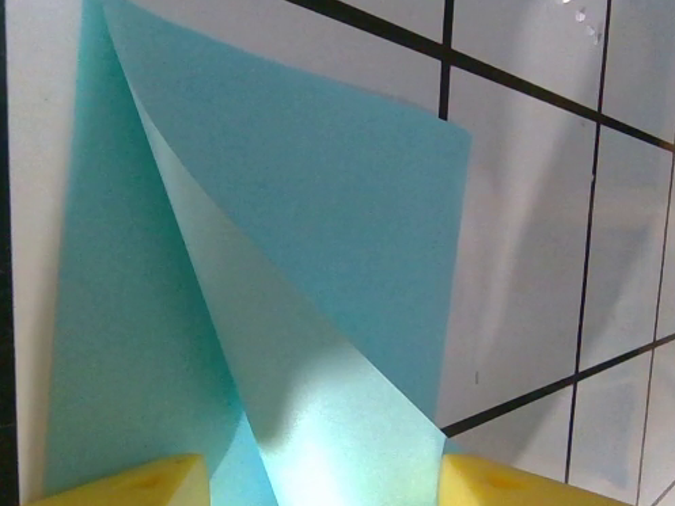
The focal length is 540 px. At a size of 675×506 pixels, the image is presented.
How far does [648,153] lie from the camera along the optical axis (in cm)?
25.1

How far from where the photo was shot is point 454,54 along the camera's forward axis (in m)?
0.139

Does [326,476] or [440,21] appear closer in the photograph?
[326,476]

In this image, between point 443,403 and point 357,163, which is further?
point 443,403

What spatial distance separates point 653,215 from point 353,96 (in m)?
0.210

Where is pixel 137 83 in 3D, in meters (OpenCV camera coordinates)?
(-0.031, -0.026, 0.082)

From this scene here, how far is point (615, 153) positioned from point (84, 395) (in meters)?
0.217

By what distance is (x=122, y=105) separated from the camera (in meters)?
0.081

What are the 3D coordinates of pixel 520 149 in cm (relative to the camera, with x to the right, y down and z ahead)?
(5.5, -3.1, 16.7)

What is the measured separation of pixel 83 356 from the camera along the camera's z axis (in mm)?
78

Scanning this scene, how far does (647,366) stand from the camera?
0.280 m

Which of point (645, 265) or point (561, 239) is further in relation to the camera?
point (645, 265)

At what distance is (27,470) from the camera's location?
2.89 inches

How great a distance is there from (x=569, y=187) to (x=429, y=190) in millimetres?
83

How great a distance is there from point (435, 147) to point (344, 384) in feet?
0.225

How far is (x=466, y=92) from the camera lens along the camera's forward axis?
0.145m

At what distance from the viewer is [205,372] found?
0.308 ft
